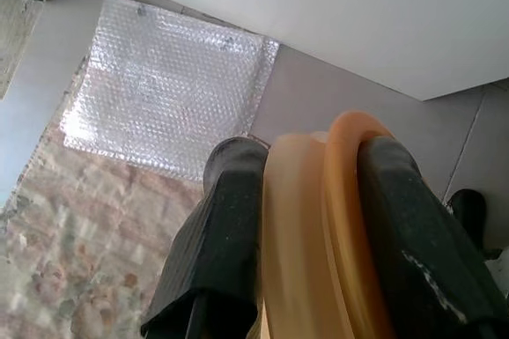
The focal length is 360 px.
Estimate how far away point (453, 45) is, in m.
0.385
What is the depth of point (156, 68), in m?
0.628
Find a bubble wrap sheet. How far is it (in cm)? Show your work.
Pixel: (174, 82)
Edge pixels: (87, 69), (253, 116)
Apparent span = √((253 − 87)² + (116 − 69)²) = 173 px
Actual span ≈ 30.8 cm
Distance from the camera = focal length × actual span / apparent span = 360 × 30.8 / 173 = 64.1 cm
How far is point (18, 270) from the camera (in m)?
0.636
